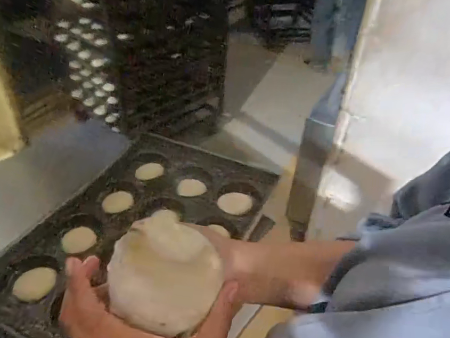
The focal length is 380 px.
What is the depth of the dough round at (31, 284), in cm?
65.9
